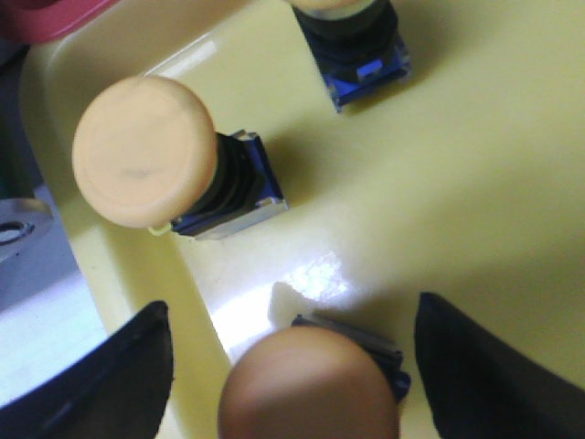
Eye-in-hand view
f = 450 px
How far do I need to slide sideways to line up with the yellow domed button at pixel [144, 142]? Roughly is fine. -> Left by 38mm
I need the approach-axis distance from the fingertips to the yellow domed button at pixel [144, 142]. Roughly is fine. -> 11mm
